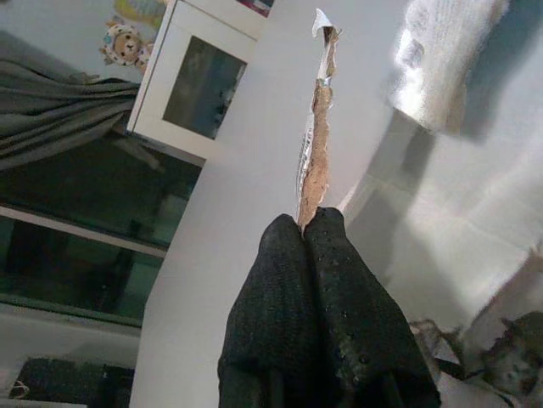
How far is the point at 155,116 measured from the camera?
37.08 inches

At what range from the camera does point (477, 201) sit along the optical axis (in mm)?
102

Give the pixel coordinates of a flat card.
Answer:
(317,111)

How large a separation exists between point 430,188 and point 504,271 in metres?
0.042

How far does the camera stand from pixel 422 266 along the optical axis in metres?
0.108

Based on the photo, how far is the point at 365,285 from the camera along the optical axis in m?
0.067

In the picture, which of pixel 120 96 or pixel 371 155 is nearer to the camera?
pixel 371 155

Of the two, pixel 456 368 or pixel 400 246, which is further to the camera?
pixel 400 246

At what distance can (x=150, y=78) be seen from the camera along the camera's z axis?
908 mm

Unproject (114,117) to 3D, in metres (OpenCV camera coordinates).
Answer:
(-0.568, -0.308, 1.214)

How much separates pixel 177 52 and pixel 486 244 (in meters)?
0.956

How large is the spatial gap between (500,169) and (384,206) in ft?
0.154

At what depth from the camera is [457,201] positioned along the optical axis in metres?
0.108

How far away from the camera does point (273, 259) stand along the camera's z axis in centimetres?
7.3

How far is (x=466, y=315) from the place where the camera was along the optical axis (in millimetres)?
89

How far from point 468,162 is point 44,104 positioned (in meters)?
1.319

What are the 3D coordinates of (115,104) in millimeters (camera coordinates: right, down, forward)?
(-554, -348, 1196)

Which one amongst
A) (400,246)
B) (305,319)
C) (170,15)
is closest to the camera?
(305,319)
